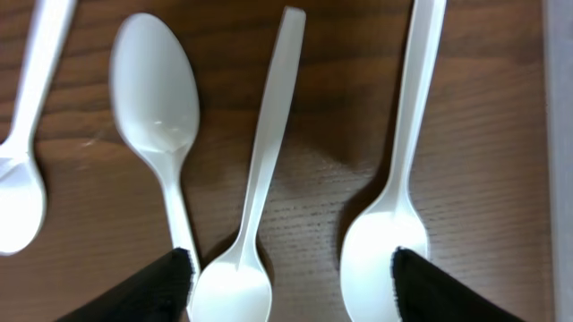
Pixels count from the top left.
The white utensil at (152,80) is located 9.1cm from the end effector's fingertips.
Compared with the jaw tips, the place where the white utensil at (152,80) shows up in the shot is higher.
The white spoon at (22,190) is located 13.3cm from the end effector's fingertips.
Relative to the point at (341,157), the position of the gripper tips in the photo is lower.
